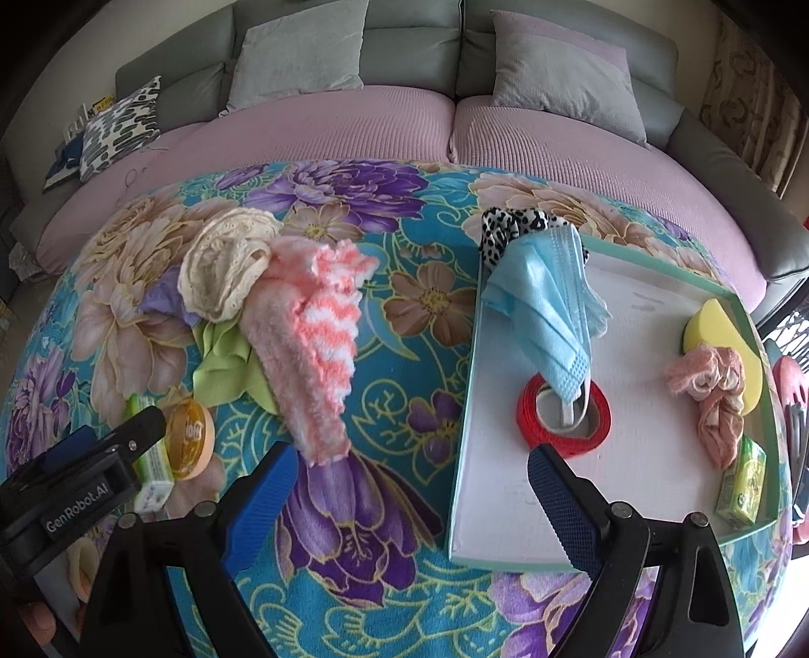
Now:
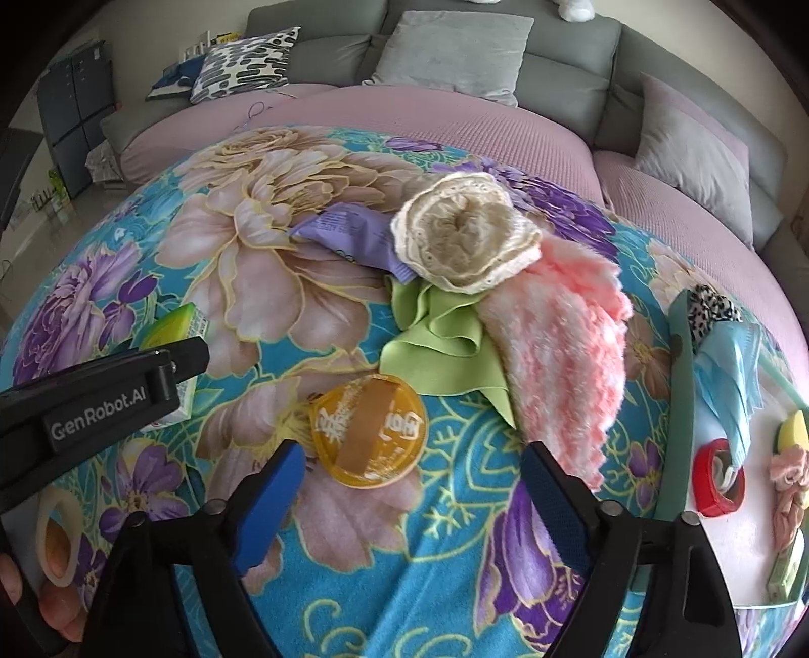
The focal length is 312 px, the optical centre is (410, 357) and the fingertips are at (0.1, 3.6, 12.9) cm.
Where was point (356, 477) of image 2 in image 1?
[179, 472]
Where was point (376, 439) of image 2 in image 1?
[182, 445]
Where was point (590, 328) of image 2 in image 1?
[290, 319]
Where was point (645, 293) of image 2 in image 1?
[455, 235]
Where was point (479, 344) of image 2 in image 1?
[246, 354]
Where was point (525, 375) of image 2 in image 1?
[271, 370]
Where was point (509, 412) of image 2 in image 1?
[270, 402]
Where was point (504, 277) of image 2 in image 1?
[241, 298]
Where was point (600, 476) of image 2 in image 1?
[348, 441]
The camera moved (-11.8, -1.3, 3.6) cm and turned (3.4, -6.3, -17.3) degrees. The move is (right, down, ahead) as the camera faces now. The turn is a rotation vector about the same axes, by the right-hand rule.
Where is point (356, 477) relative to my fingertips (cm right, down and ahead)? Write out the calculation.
Same point in image 1: (179, 472)
Lens distortion: too large to triangulate
Estimated depth ≈ 11.6 cm
Right of the camera ≈ -2.1 cm
Down from the camera ≈ 4.7 cm
From the fingertips = (right, down, depth) - fingertips = (-2.1, 4.7, 11.6) - (0.1, 3.6, 12.9) = (-2.2, 1.1, -1.3) cm
Between the fingers? maybe
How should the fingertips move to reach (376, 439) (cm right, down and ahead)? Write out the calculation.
Same point in image 1: (182, 445)
Lens distortion: too large to triangulate
Estimated depth ≈ 12.3 cm
Right of the camera = (x - centre x) × depth / focal length = (376 - 410) × 12.3 / 312 = -1.3 cm
Down from the camera = (y - centre y) × depth / focal length = (439 - 357) × 12.3 / 312 = 3.2 cm
From the fingertips = (right, down, depth) - fingertips = (-1.3, 3.2, 12.3) - (0.1, 3.6, 12.9) = (-1.4, -0.4, -0.6) cm
Between the fingers? yes
